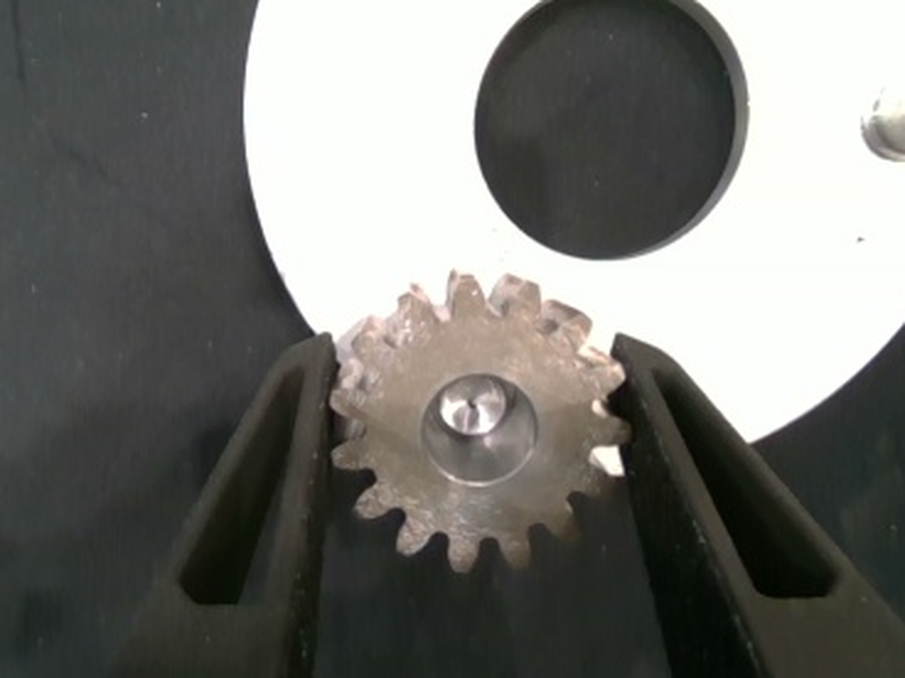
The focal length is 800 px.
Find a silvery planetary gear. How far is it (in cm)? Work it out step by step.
Location: (475, 381)
Edges: (345, 422), (623, 422)
Span in pixels = 623 - 345 = 278 px
Actual span ≈ 3.7 cm
Depth = focal length · actual span / span in pixels = 800 · 3.7 / 278 = 10.6 cm
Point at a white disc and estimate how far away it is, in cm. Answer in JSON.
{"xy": [775, 293], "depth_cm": 15.4}
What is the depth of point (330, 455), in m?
0.113
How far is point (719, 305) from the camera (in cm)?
15.5
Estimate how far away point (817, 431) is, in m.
0.164
